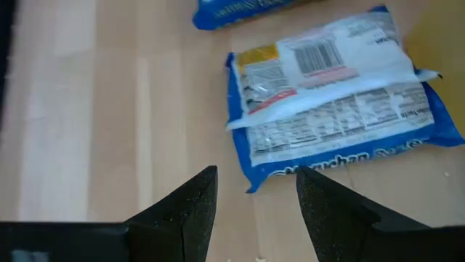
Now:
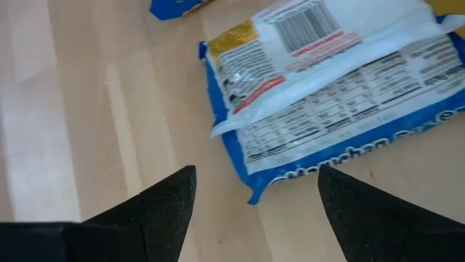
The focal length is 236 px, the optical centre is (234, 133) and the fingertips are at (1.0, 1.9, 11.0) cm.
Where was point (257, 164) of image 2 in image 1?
[261, 158]
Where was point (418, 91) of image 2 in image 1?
[396, 120]
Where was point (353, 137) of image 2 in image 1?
[342, 148]
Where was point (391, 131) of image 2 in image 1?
[372, 148]
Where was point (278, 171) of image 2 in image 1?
[278, 166]
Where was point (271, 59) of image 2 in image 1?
[287, 76]
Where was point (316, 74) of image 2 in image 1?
[321, 93]
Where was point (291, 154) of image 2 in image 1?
[291, 153]
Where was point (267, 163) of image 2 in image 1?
[271, 158]
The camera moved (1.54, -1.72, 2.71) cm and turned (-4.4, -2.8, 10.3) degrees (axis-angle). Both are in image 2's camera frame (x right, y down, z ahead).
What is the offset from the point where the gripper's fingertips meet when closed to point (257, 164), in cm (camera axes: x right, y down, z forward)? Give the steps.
Same point in image 1: (261, 158)
Lens distortion: small
Without the rotation = (261, 158) rotated by (4.4, 2.8, -10.3) degrees = (275, 134)
Disparity in y = 134 − 164 = -30 px
Pixels from centre = 134 − 133 = 1 px
Depth = (focal length × move down − pixels from centre × move ahead) ÷ disparity = (236 × (-1.72) − 1 × 2.71) ÷ (-30) = (-405.92 − 2.71) ÷ (-30) = -408.63 ÷ (-30) = 13.6 cm
Right of the camera = (x − centre x) × depth ÷ focal length = (257 − 234) × 13.6 ÷ 236 = 1.3 cm
Down from the camera = (y − centre y) × depth ÷ focal length = (164 − 133) × 13.6 ÷ 236 = 1.8 cm
Offset = (right, down, depth) − fingertips = (1.3, 1.8, 13.6) − (1.0, 1.9, 11.0) = (0.3, -0.1, 2.6) cm
Would closing now pinch that exact spot? no
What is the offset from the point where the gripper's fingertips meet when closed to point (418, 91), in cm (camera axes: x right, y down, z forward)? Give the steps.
Same point in image 1: (396, 120)
Lens distortion: small
Without the rotation = (396, 120) rotated by (4.4, 2.8, -10.3) degrees = (409, 70)
Disparity in y = 70 − 91 = -21 px
Pixels from centre = 70 − 133 = -63 px
Depth = (focal length × move down − pixels from centre × move ahead) ÷ disparity = (236 × (-1.72) − (-63) × 2.71) ÷ (-21) = (-405.92 − (-170.73)) ÷ (-21) = -235.19 ÷ (-21) = 11.2 cm
Right of the camera ≈ 8.9 cm
Down from the camera ≈ -2.0 cm
Offset = (right, down, depth) − fingertips = (8.9, -2.0, 11.2) − (1.0, 1.9, 11.0) = (7.9, -3.9, 0.2) cm
Would closing now pinch that exact spot? no
